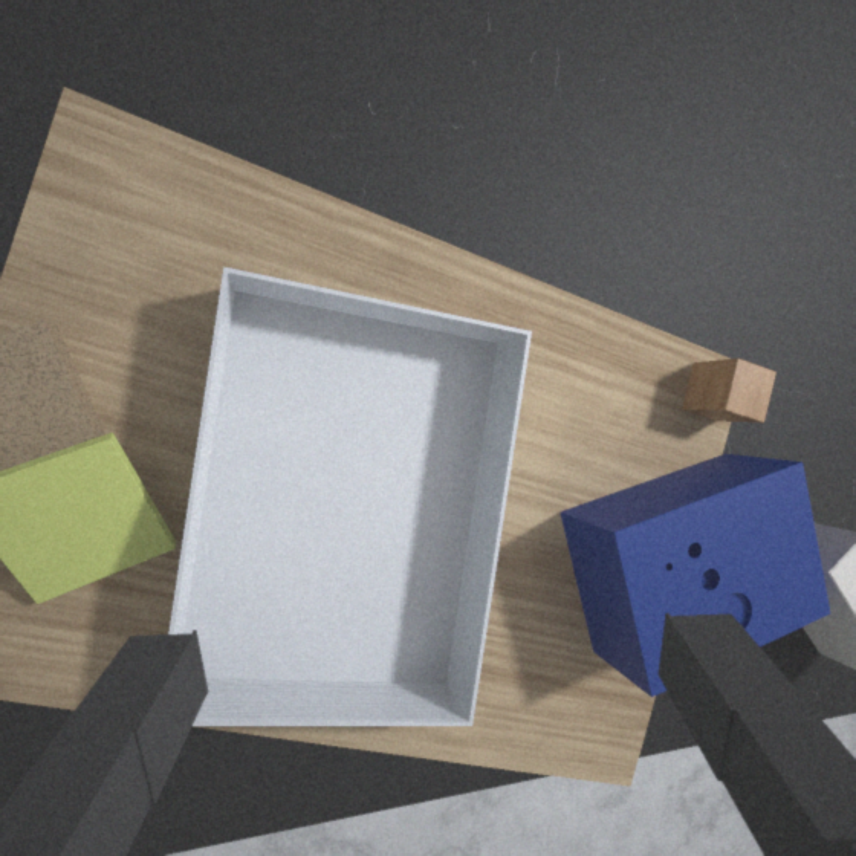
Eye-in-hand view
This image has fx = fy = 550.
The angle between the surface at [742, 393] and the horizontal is 0 deg.
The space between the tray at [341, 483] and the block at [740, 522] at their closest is 2.4 inches.
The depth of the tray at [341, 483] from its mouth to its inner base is 1.8 inches.
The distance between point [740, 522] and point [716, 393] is 3.4 inches.
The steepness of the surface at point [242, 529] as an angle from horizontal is 0 deg.
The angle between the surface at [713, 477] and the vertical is 0 deg.
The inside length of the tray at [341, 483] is 8.7 inches.
